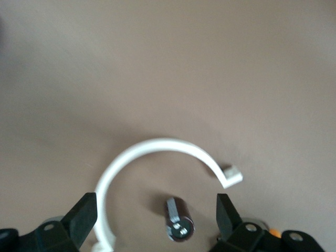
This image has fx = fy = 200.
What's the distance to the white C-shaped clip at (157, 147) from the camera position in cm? About 22.2 centimetres from the camera.
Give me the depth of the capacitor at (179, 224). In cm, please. Roughly 20.3 centimetres from the viewpoint.
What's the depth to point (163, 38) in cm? I'd say 23.3 centimetres.
